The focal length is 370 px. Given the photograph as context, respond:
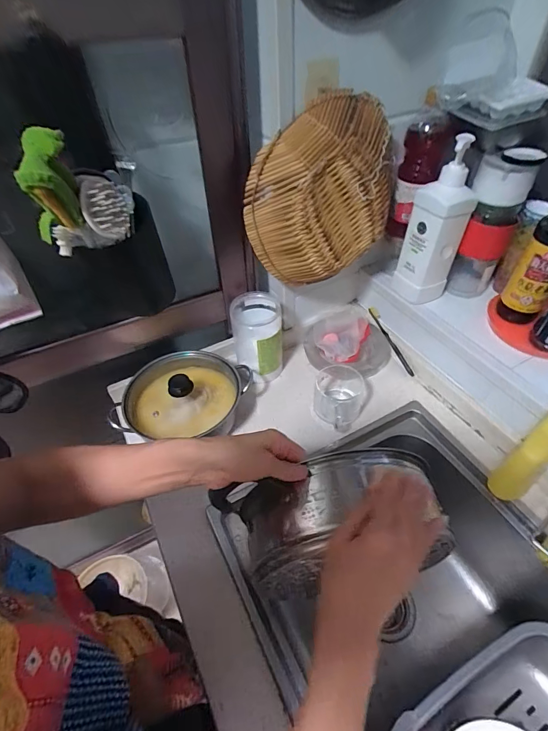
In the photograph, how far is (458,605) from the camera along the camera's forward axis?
0.680m

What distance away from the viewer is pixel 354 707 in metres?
0.273

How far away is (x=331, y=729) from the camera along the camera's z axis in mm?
265

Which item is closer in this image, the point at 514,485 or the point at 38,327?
the point at 514,485

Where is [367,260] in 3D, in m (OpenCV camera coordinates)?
(0.215, -0.241, 0.851)

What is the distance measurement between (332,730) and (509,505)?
0.460 metres

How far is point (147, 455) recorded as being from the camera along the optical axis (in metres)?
0.373

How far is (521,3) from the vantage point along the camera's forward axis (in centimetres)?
63.8

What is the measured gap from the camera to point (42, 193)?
357mm

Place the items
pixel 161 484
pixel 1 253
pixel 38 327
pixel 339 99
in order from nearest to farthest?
pixel 161 484 < pixel 1 253 < pixel 339 99 < pixel 38 327

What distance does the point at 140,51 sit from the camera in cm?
46.8

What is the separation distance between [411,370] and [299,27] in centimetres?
61.0

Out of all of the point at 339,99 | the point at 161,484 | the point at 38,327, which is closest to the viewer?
the point at 161,484

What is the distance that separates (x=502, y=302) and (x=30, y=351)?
2.814 ft

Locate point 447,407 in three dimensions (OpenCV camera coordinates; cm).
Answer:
(34.5, 8.3, 73.7)

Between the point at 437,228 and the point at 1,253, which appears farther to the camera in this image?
the point at 437,228

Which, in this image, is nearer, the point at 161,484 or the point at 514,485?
the point at 161,484

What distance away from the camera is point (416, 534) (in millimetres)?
335

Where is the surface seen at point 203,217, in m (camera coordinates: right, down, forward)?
(-0.136, -0.287, 0.717)

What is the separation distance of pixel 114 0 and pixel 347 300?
64.1 centimetres

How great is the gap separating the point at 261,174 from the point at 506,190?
40.9 centimetres

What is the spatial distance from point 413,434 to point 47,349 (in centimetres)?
68.8

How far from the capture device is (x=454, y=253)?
69.8 centimetres
